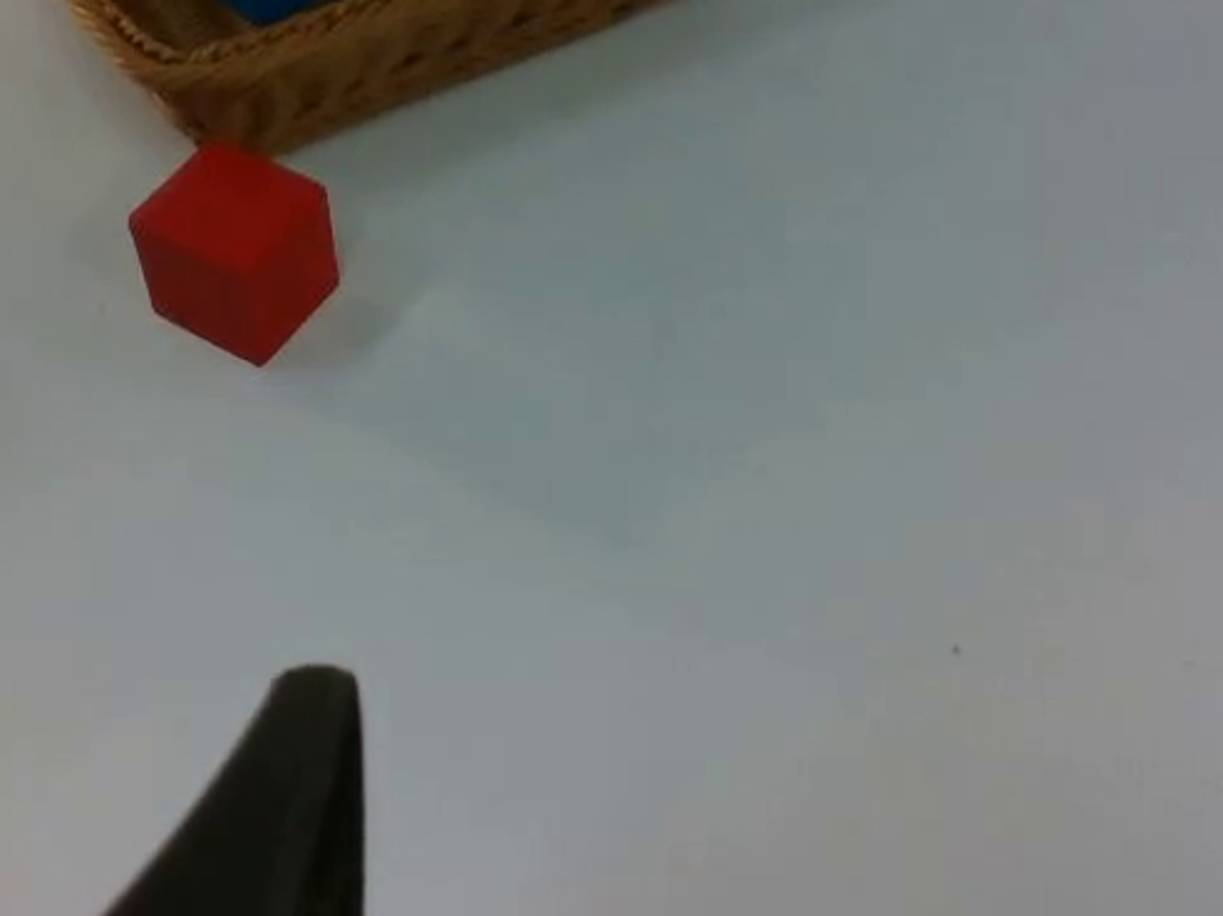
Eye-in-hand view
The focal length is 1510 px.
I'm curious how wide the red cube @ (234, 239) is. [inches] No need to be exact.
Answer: approx. 3 in
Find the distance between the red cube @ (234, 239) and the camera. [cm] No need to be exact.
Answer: approx. 49 cm
